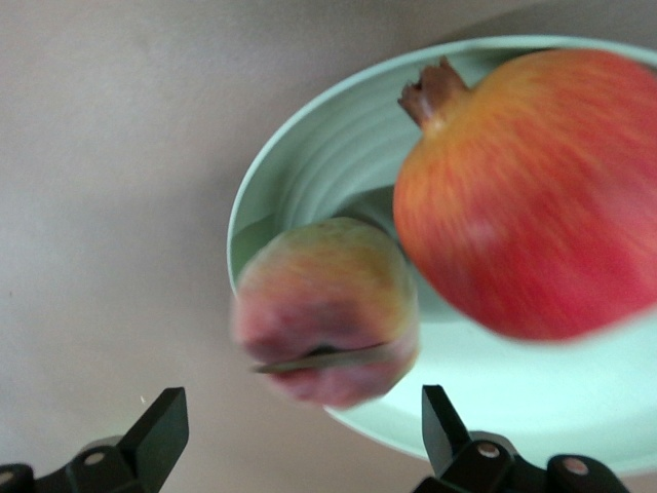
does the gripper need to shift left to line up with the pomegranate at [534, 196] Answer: No.
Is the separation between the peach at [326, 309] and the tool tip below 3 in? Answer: Yes.
